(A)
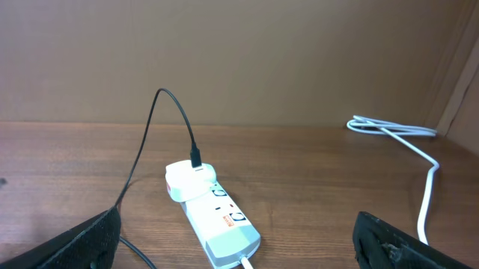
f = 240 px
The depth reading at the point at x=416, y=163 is 49cm.
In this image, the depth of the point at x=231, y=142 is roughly 55cm.
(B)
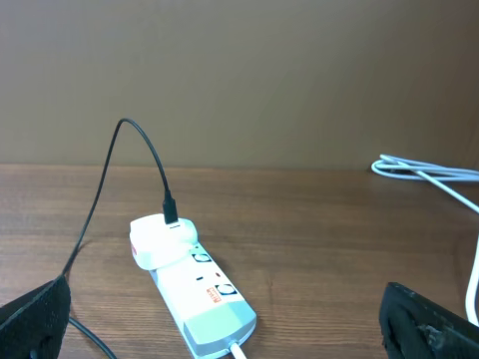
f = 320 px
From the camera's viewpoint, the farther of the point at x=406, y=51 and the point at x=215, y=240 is the point at x=406, y=51.
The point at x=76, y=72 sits 54cm from the camera.
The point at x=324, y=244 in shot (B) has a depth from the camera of 43cm.
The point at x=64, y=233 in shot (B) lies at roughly 42cm from the camera.
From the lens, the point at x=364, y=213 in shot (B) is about 50cm away.
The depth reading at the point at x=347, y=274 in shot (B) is 38cm.
